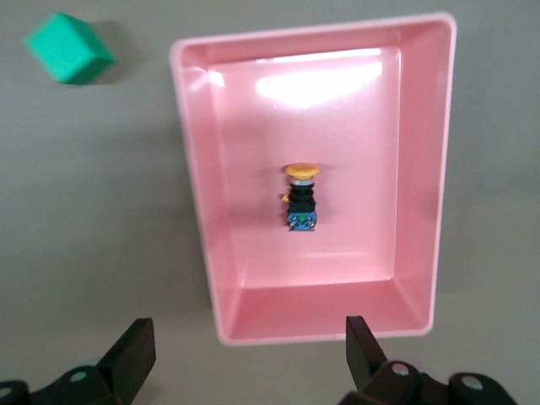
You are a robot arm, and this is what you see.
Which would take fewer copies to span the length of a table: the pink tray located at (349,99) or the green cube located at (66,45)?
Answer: The pink tray.
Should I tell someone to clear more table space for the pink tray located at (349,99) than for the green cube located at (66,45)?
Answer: Yes.
